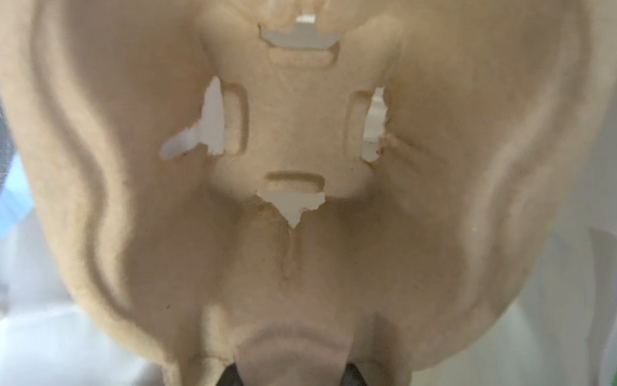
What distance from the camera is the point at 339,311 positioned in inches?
3.58

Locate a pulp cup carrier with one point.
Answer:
(298, 134)

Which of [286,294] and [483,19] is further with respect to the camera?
[286,294]

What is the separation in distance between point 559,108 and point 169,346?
0.097 m

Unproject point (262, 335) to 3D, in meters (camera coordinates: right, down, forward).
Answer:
(-0.012, 0.034, 0.086)

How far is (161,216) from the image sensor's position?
8.7 cm

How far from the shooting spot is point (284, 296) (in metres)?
0.092

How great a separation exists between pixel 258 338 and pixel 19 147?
0.210 feet

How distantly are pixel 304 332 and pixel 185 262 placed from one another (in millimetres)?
37

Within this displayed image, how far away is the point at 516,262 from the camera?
0.262 feet

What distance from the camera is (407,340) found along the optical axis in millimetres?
91

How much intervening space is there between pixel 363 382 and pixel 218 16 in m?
0.090

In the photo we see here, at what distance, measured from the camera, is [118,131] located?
0.220 feet

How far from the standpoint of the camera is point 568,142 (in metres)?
0.066

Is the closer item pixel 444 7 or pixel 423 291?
pixel 444 7

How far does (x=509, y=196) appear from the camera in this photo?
0.245 ft

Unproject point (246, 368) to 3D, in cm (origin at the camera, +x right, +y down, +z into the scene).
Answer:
(-1.6, 4.2, 8.6)
